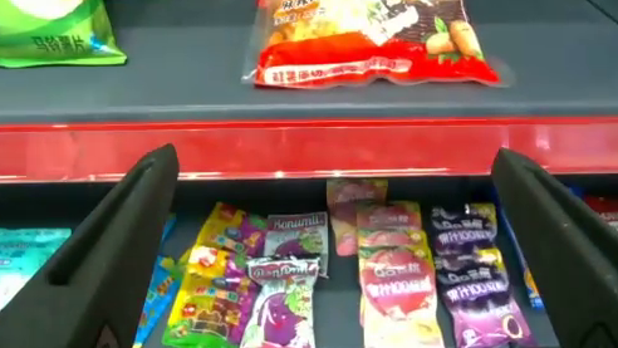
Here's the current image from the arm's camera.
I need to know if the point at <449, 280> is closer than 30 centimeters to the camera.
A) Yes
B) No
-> B)
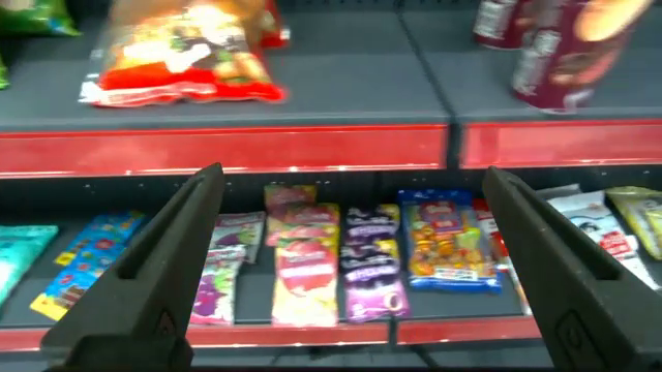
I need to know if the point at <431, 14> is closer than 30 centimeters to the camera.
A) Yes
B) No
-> B)
